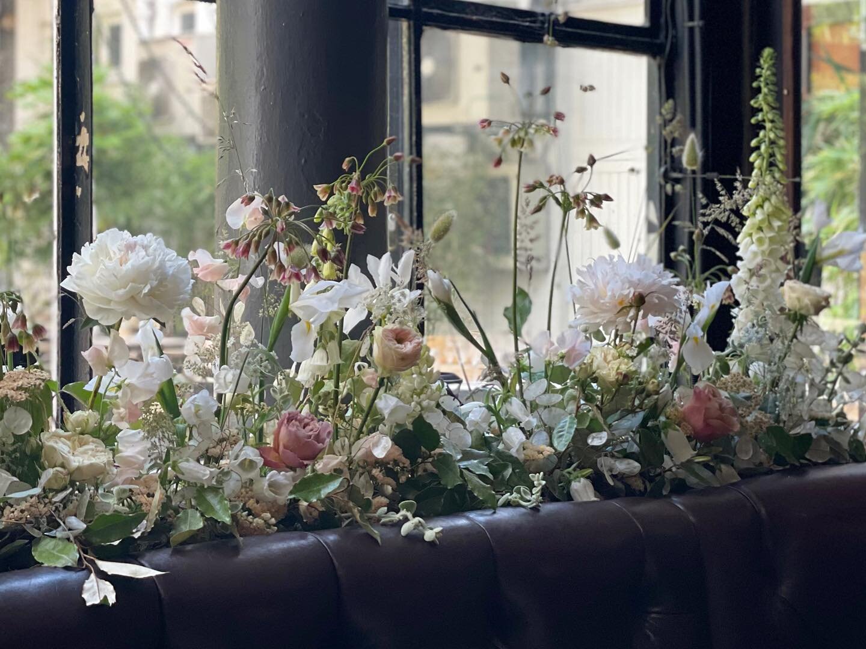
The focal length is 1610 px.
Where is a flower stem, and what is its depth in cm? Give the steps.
Position in the image: (515, 271)
Opposite edges: (518, 151), (521, 395)
Apparent span = sqrt((521 - 518)^2 + (395 - 151)^2) = 244 px
Real span: about 27.0 cm
Depth = focal length * real span / apparent span = 1610 * 27.0 / 244 = 178.2 cm
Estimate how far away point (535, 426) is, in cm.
171.6
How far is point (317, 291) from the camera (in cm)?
154.2
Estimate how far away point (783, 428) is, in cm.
183.6
